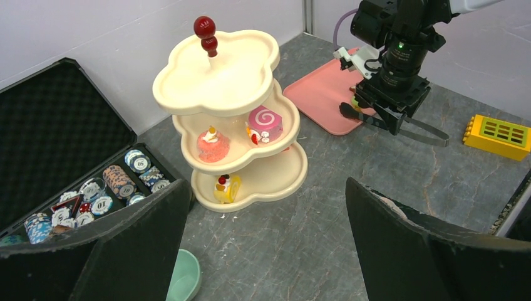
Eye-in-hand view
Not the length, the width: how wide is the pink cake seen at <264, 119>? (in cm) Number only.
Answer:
6.0
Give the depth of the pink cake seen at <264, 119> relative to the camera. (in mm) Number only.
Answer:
452
